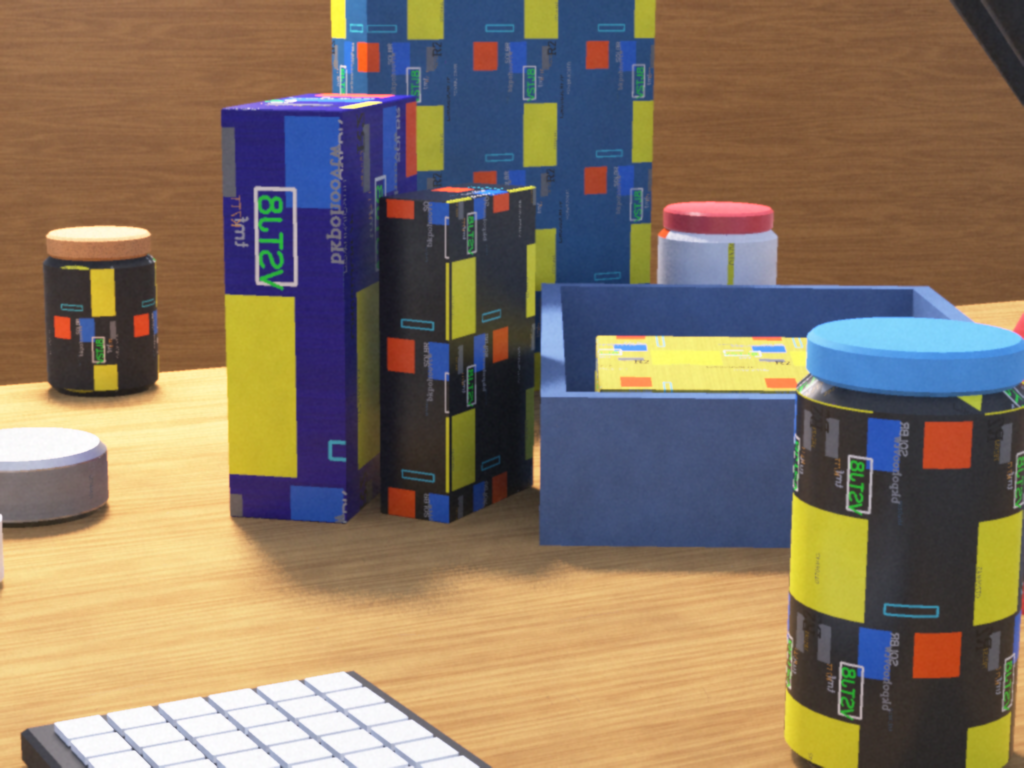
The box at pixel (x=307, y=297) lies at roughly 0.999 m from the camera.
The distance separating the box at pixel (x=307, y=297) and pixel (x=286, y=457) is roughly 0.084 m.
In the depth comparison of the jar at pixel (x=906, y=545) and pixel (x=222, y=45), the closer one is the jar at pixel (x=906, y=545).
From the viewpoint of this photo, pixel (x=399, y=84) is 1.271 m away.
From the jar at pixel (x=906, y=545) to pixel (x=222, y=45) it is 3.536 m.
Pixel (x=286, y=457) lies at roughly 1.018 m from the camera.
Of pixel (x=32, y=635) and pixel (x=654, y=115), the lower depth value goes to pixel (x=32, y=635).
